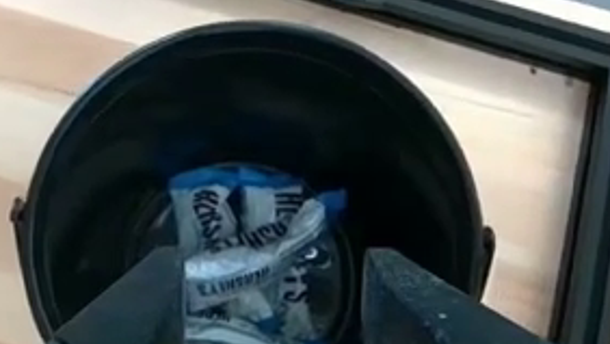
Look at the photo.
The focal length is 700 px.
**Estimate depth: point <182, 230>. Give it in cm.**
31.8 centimetres.

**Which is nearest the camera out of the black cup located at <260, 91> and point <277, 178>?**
The black cup located at <260, 91>.

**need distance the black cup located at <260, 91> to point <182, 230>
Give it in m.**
0.078 metres.

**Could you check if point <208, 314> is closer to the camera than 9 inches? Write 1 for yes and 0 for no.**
0

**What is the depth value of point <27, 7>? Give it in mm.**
356 millimetres.

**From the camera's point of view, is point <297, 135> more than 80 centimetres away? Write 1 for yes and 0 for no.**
0

